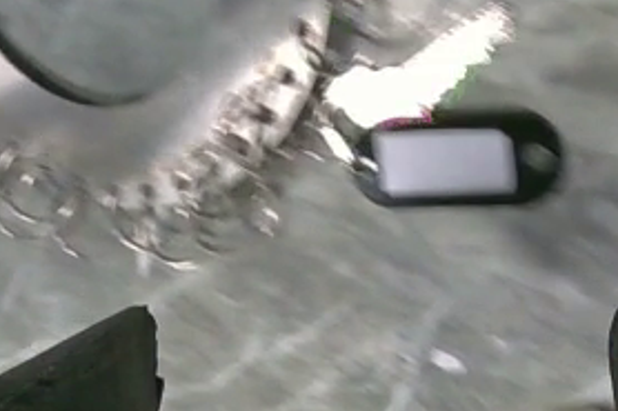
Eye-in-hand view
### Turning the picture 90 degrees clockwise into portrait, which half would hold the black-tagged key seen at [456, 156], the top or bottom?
bottom

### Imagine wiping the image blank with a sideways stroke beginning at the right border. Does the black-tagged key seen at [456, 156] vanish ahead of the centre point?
yes

